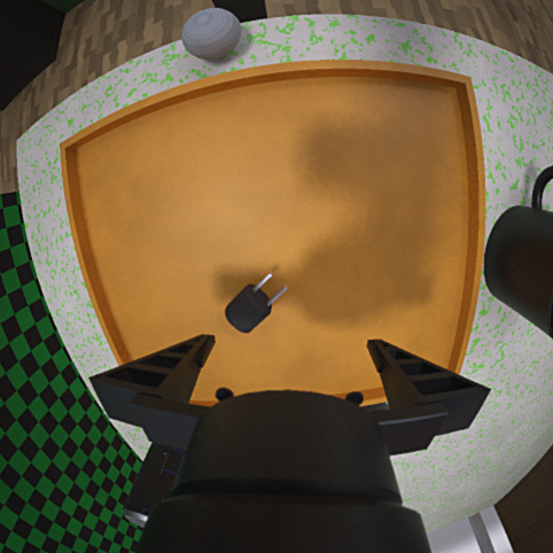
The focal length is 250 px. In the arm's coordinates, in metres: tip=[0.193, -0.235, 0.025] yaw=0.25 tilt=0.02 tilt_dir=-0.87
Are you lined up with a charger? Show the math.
Charger: pixel (250, 306)
Spot straight below the gripper: (291, 299)
Gap right in the picture ≈ -0.024 m
Gap up in the picture ≈ 0.005 m (as if seen from straight overhead; perspective puts the point's pixel below the landing spot)
Picture right, in the arm's axes = (cos(yaw), sin(yaw)) = (cos(0.25), sin(0.25)) = (0.969, 0.247)
Picture up, in the arm's axes = (-sin(yaw), cos(yaw)) = (-0.247, 0.969)
Move = gap right · picture right + gap up · picture up = -0.024 · (0.969, 0.247) + 0.005 · (-0.247, 0.969) = (-0.024, -0.001) m
Goal = tip + move = (0.193, -0.235) + (-0.024, -0.001) = (0.169, -0.236) m
Length of the move = √((-0.024)² + (-0.001)²) = 0.024 m
Lined up (within 0.02 m)? 0.024 ≥ 0.02, so no
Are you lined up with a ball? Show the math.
Ball: pixel (211, 33)
Spot straight below the gripper: (291, 299)
Gap right in the picture ≈ -0.049 m
Gap up in the picture ≈ 0.169 m
Picture right, in the arm's axes = (cos(yaw), sin(yaw)) = (cos(0.25), sin(0.25)) = (0.969, 0.247)
Picture up, in the arm's axes = (-sin(yaw), cos(yaw)) = (-0.247, 0.969)
Move = gap right · picture right + gap up · picture up = -0.049 · (0.969, 0.247) + 0.169 · (-0.247, 0.969) = (-0.089, 0.152) m
Goal = tip + move = (0.193, -0.235) + (-0.089, 0.152) = (0.104, -0.083) m
Length of the move = √((-0.089)² + 0.152²) = 0.176 m
Lined up (within 0.02 m)? 0.176 ≥ 0.02, so no
